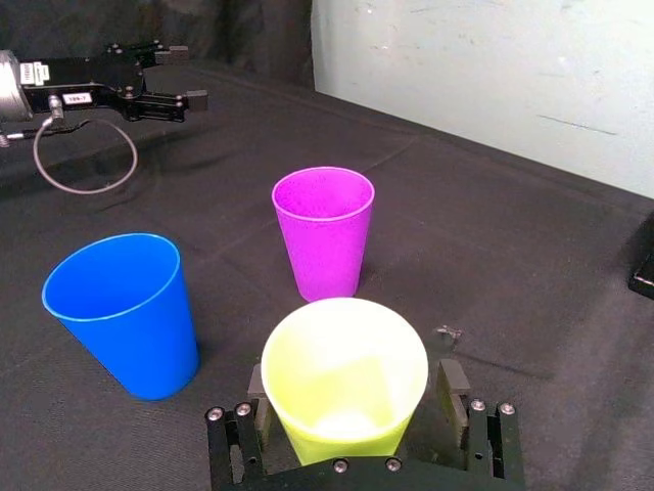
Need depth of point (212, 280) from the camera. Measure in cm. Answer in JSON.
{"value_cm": 30.8}
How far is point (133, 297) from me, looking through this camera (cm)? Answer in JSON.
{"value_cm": 23.9}
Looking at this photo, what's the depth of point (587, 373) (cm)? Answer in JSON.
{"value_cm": 23.8}
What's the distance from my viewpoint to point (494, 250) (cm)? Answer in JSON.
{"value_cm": 32.9}
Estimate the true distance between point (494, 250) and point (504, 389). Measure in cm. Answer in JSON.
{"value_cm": 13.1}
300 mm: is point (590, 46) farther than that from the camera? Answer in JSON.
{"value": true}
